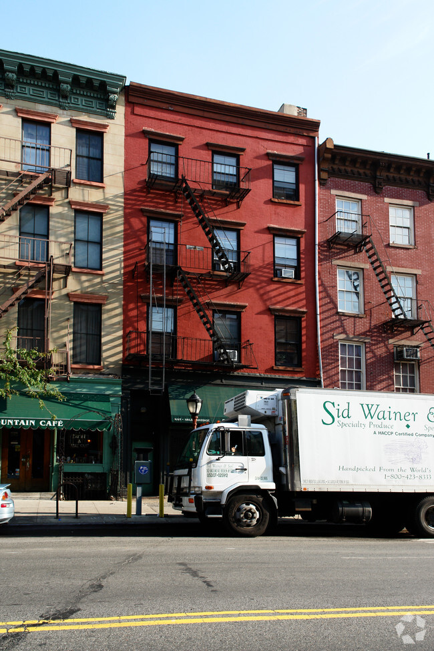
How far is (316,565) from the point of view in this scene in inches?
365

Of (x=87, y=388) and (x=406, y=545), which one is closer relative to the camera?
(x=406, y=545)

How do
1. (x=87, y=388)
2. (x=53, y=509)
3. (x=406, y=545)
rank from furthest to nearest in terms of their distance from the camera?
(x=87, y=388), (x=53, y=509), (x=406, y=545)

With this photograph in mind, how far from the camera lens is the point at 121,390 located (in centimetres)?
2150

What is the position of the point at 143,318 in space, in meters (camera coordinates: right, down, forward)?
(-2.69, -0.24, 22.50)

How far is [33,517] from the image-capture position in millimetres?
15508

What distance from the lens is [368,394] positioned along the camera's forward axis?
46.3ft

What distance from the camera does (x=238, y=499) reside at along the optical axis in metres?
12.9

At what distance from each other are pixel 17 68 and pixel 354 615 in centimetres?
2132

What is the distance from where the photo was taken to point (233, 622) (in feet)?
19.4

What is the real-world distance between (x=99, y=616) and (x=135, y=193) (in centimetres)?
1895

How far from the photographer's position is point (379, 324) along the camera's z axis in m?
25.7

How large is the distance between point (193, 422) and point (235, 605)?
426 inches

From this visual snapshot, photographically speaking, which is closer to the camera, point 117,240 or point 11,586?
point 11,586

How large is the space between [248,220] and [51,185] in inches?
302

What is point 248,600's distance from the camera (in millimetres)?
6781

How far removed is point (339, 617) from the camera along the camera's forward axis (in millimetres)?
6176

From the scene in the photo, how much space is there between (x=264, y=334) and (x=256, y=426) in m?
10.7

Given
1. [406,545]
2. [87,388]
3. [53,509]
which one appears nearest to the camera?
[406,545]

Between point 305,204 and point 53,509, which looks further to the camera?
point 305,204

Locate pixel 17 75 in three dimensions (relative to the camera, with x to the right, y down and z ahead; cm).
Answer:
(-707, -886, 2192)

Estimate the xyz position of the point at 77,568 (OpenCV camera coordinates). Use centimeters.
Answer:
(-193, 335, 852)

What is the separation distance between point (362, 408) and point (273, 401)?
201 centimetres
